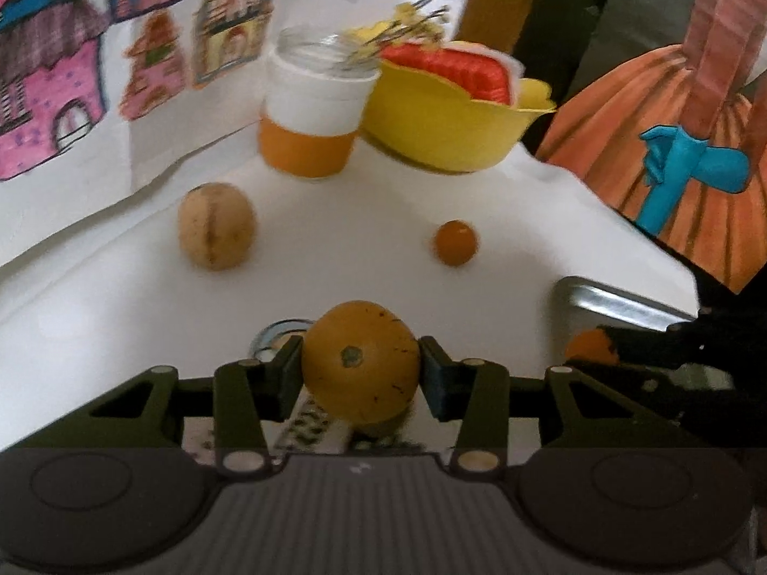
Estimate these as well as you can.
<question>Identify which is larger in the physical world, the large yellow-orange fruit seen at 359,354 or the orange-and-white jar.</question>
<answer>The orange-and-white jar</answer>
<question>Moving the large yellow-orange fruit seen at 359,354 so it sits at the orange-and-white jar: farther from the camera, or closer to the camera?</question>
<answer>Farther</answer>
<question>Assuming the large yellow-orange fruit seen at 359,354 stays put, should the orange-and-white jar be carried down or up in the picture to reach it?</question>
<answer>Down</answer>
